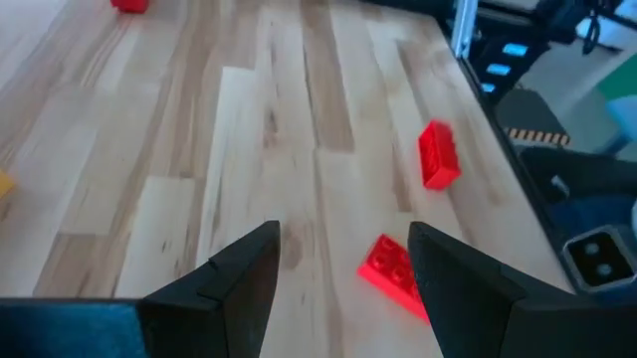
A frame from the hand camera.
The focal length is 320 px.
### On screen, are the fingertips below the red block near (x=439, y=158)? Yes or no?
Yes.

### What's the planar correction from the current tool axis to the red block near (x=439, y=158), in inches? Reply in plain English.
The alignment correction needed for the red block near (x=439, y=158) in the tool frame is 3.7 inches right and 0.9 inches down.

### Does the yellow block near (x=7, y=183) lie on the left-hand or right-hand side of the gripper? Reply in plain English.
The lateral correction needed for the yellow block near (x=7, y=183) is to the left.

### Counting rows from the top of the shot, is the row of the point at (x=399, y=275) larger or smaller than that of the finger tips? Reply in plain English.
The row number is larger for the point at (x=399, y=275).

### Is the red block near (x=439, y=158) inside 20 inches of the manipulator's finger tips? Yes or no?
yes

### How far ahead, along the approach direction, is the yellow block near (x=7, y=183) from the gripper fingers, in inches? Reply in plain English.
The yellow block near (x=7, y=183) lies ahead of the gripper tips, along the gripper axis, by 4.0 inches.

